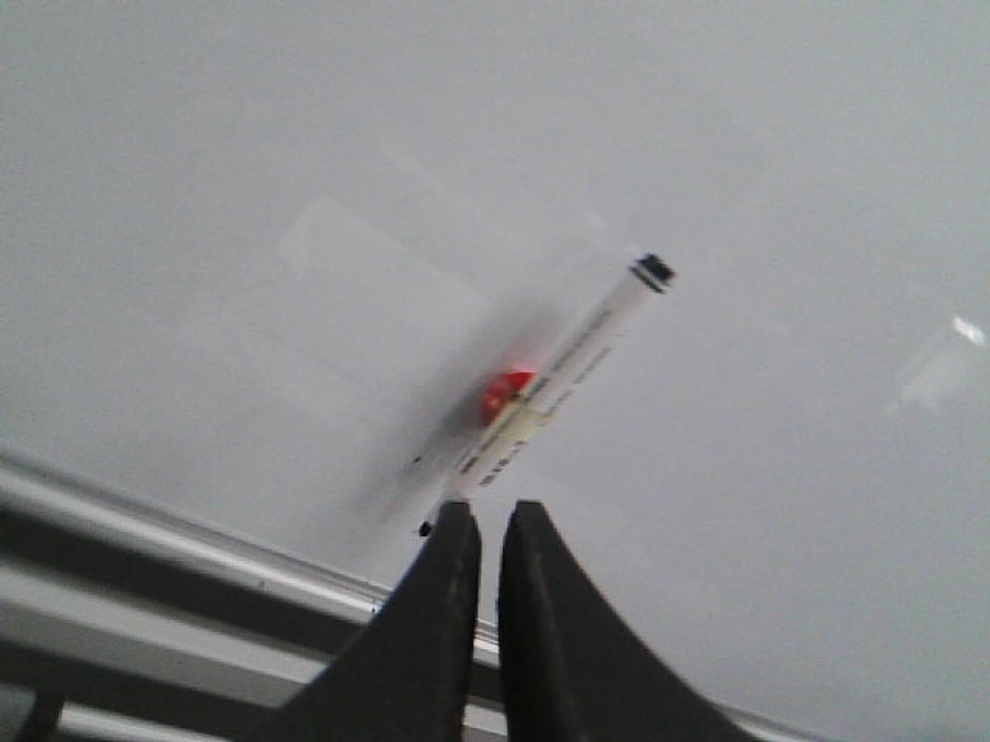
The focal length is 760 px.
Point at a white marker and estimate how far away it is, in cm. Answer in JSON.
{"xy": [548, 390], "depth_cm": 26.1}
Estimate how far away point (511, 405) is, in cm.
26.7
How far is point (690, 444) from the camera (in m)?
0.30
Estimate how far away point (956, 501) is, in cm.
36.8
